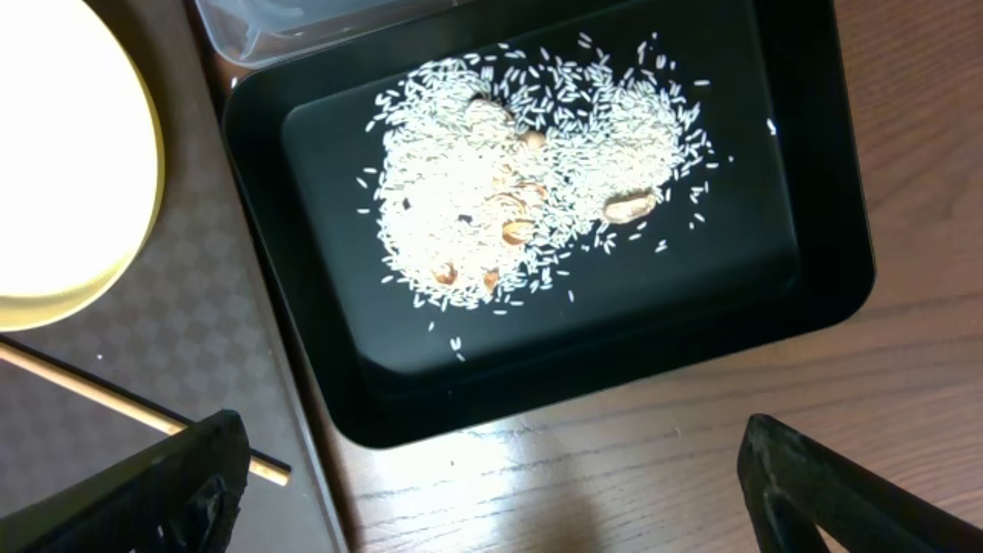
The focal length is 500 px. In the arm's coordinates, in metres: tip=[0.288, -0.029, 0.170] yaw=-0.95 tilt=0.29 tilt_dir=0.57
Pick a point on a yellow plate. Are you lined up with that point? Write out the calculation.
Yellow plate: at (80, 128)
Where the gripper would land: (483, 293)
Offset right in the picture ≈ -0.209 m
Offset up in the picture ≈ 0.086 m
Picture right, in the arm's axes = (cos(yaw), sin(yaw)) = (cos(-0.95), sin(-0.95)) = (0.582, -0.813)
Picture up, in the arm's axes = (-sin(yaw), cos(yaw)) = (0.813, 0.582)
Move = offset right * picture right + offset up * picture up = -0.209 * (0.582, -0.813) + 0.086 * (0.813, 0.582) = (-0.052, 0.220) m
Goal = tip + move = (0.288, -0.029) + (-0.052, 0.220) = (0.236, 0.191) m
Length of the move = sqrt((-0.052)^2 + 0.220^2) = 0.226 m
Lined up (within 0.02 m)? 0.226 >= 0.02, so no
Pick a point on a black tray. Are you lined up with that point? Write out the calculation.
Black tray: at (759, 277)
Where the gripper would land: (483, 293)
Offset right in the picture ≈ 0.151 m
Offset up in the picture ≈ 0.009 m
Picture right, in the arm's axes = (cos(yaw), sin(yaw)) = (cos(-0.95), sin(-0.95)) = (0.582, -0.813)
Picture up, in the arm's axes = (-sin(yaw), cos(yaw)) = (0.813, 0.582)
Move = offset right * picture right + offset up * picture up = 0.151 * (0.582, -0.813) + 0.009 * (0.813, 0.582) = (0.095, -0.118) m
Goal = tip + move = (0.288, -0.029) + (0.095, -0.118) = (0.383, -0.147) m
Length of the move = sqrt(0.095^2 + (-0.118)^2) = 0.151 m
Lined up (within 0.02 m)? 0.151 >= 0.02, so no
